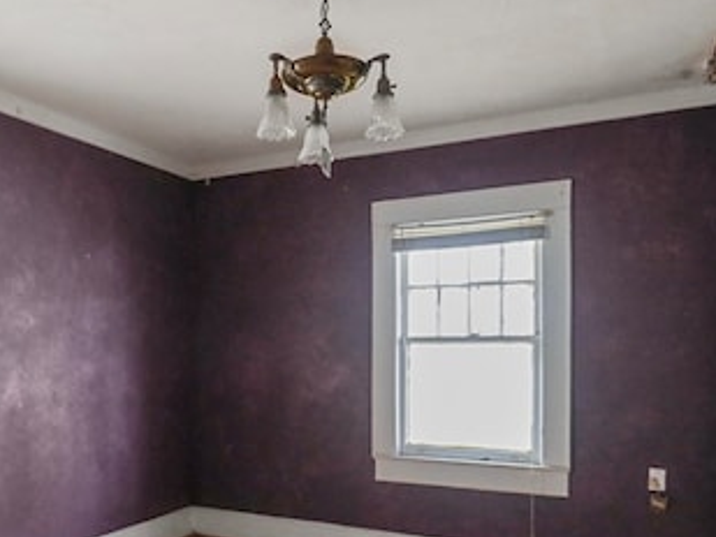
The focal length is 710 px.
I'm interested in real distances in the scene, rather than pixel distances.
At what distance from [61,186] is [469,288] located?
2.51 m

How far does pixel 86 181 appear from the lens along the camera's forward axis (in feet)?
13.8

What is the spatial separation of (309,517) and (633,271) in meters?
2.49

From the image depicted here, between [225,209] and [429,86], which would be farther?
[225,209]

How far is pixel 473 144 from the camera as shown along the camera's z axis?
4.49m

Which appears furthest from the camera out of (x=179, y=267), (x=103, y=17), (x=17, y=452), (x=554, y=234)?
(x=179, y=267)

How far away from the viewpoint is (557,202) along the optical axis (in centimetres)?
428

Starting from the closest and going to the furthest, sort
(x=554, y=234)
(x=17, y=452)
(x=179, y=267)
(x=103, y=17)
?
(x=103, y=17), (x=17, y=452), (x=554, y=234), (x=179, y=267)

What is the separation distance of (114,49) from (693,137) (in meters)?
2.97

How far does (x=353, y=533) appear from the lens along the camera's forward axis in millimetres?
4504

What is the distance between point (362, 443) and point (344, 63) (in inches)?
114

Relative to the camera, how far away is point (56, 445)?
12.5ft

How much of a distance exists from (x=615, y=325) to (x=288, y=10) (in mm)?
2453

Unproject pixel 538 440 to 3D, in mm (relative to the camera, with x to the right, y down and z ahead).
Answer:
(1028, 1014, 4218)

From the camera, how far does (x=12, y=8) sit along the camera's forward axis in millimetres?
2781

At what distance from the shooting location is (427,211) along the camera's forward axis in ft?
14.8

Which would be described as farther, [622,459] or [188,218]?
[188,218]

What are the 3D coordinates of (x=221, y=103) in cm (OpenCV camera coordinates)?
(-76, -90, 395)

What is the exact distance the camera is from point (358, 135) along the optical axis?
183 inches

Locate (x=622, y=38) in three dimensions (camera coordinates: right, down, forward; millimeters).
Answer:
(1120, -981, 3425)

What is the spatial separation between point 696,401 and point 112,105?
3504 mm

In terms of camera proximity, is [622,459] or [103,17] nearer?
[103,17]

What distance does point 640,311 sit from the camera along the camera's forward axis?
409 centimetres
